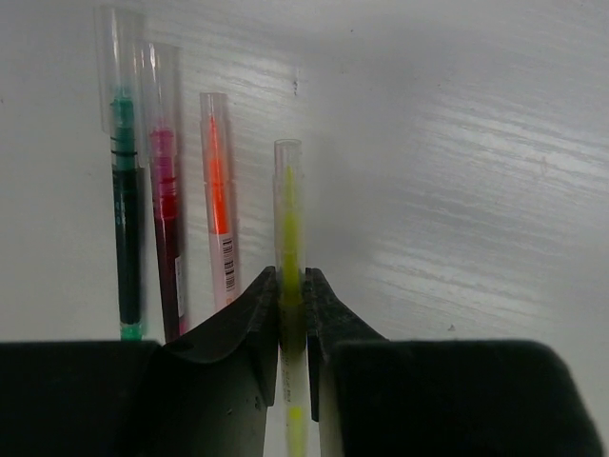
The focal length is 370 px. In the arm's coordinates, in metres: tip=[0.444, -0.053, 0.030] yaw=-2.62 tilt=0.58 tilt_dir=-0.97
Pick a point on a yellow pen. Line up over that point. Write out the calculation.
Yellow pen: pixel (288, 205)
Where the gripper would land: (292, 274)
Gap right in the picture ≈ -0.002 m
Gap up in the picture ≈ 0.027 m
Picture right, in the arm's axes = (cos(yaw), sin(yaw)) = (cos(-2.62), sin(-2.62)) = (-0.867, -0.498)
Picture up, in the arm's axes = (-sin(yaw), cos(yaw)) = (0.498, -0.867)
Move = gap right * picture right + gap up * picture up = -0.002 * (-0.867, -0.498) + 0.027 * (0.498, -0.867) = (0.015, -0.022) m
New position = tip + move = (0.444, -0.053) + (0.015, -0.022) = (0.459, -0.075) m
Distance to move = sqrt(0.015^2 + (-0.022)^2) = 0.027 m
Lined up before moving (within 0.02 m)? 0.027 >= 0.02, so no
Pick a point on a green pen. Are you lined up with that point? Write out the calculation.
Green pen: pixel (125, 228)
Where the gripper would land: (292, 274)
Gap right in the picture ≈ -0.068 m
Gap up in the picture ≈ 0.018 m
Picture right, in the arm's axes = (cos(yaw), sin(yaw)) = (cos(-2.62), sin(-2.62)) = (-0.867, -0.498)
Picture up, in the arm's axes = (-sin(yaw), cos(yaw)) = (0.498, -0.867)
Move = gap right * picture right + gap up * picture up = -0.068 * (-0.867, -0.498) + 0.018 * (0.498, -0.867) = (0.068, 0.018) m
New position = tip + move = (0.444, -0.053) + (0.068, 0.018) = (0.512, -0.035) m
Distance to move = sqrt(0.068^2 + 0.018^2) = 0.070 m
Lined up (within 0.02 m)? 0.070 >= 0.02, so no
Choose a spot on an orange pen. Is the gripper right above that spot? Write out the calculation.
Orange pen: pixel (220, 205)
Where the gripper would land: (292, 274)
Gap right in the picture ≈ -0.028 m
Gap up in the picture ≈ 0.028 m
Picture right, in the arm's axes = (cos(yaw), sin(yaw)) = (cos(-2.62), sin(-2.62)) = (-0.867, -0.498)
Picture up, in the arm's axes = (-sin(yaw), cos(yaw)) = (0.498, -0.867)
Move = gap right * picture right + gap up * picture up = -0.028 * (-0.867, -0.498) + 0.028 * (0.498, -0.867) = (0.038, -0.010) m
New position = tip + move = (0.444, -0.053) + (0.038, -0.010) = (0.482, -0.063) m
Distance to move = sqrt(0.038^2 + (-0.010)^2) = 0.039 m
Lined up (within 0.02 m)? 0.039 >= 0.02, so no
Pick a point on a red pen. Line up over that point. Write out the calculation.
Red pen: pixel (165, 224)
Where the gripper would land: (292, 274)
Gap right in the picture ≈ -0.052 m
Gap up in the picture ≈ 0.020 m
Picture right, in the arm's axes = (cos(yaw), sin(yaw)) = (cos(-2.62), sin(-2.62)) = (-0.867, -0.498)
Picture up, in the arm's axes = (-sin(yaw), cos(yaw)) = (0.498, -0.867)
Move = gap right * picture right + gap up * picture up = -0.052 * (-0.867, -0.498) + 0.020 * (0.498, -0.867) = (0.055, 0.009) m
New position = tip + move = (0.444, -0.053) + (0.055, 0.009) = (0.499, -0.044) m
Distance to move = sqrt(0.055^2 + 0.009^2) = 0.056 m
Lined up before moving (within 0.02 m)? 0.056 >= 0.02, so no
